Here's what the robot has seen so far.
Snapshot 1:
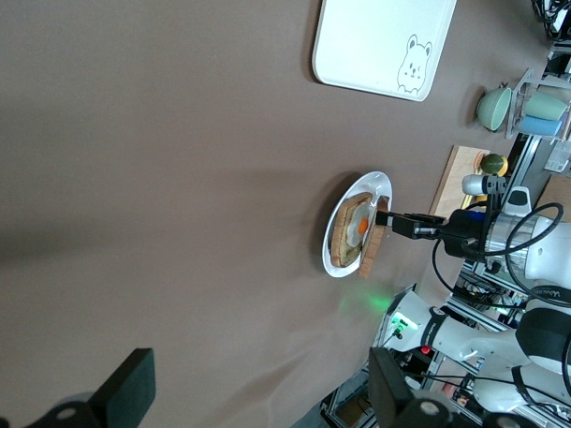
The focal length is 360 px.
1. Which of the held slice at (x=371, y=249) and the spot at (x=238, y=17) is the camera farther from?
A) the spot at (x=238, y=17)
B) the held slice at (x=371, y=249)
B)
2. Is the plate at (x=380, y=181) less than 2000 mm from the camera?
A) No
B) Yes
B)
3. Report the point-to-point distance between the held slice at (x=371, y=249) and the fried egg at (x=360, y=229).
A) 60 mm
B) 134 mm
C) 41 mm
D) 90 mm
D)
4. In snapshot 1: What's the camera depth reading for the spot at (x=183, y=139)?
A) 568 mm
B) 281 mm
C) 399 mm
C)
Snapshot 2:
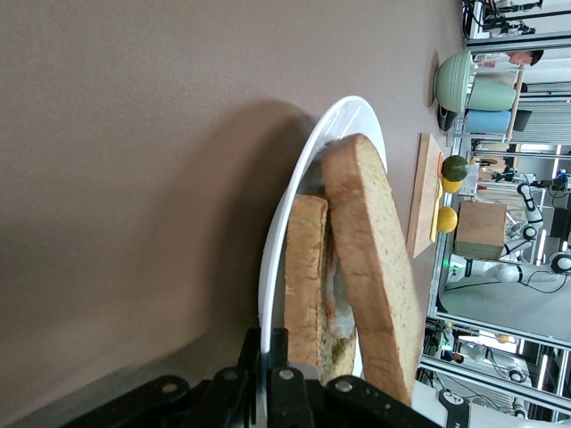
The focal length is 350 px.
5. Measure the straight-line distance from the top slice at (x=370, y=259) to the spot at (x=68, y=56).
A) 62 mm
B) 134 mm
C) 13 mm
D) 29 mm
B)
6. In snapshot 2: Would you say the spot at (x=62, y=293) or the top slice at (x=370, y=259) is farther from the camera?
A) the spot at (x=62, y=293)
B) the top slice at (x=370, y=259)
B)
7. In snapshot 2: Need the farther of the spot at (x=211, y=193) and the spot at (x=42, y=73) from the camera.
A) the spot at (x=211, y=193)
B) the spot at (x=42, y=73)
A)
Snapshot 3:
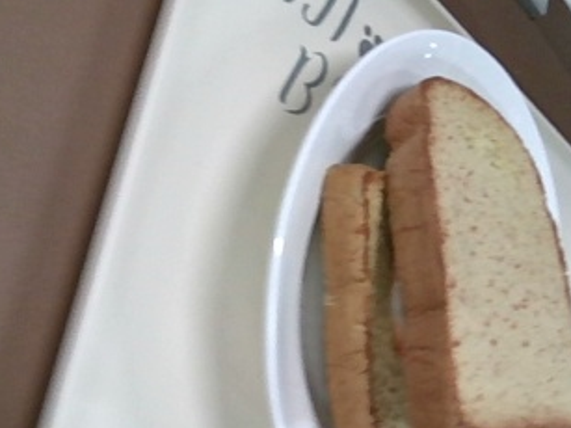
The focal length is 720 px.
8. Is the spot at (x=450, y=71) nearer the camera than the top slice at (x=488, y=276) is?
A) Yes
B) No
B)
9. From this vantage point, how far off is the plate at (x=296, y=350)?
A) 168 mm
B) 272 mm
B)
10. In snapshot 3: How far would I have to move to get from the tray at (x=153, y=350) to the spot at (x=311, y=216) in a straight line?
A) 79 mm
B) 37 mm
A)
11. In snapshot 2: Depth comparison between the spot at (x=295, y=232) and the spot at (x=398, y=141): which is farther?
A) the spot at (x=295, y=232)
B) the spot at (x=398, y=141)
B)
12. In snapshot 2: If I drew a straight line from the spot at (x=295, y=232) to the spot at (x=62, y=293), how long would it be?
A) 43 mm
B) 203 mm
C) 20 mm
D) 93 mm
D)
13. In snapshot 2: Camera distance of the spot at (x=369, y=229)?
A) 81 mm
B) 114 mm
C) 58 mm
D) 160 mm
D)
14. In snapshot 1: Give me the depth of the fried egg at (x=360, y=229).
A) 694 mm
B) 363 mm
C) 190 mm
A)
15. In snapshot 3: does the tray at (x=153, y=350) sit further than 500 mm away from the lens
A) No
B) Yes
A)
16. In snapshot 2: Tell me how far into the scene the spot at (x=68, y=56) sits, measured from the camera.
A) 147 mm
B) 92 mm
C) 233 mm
B)
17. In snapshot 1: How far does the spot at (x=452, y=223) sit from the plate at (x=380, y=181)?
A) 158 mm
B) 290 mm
A)
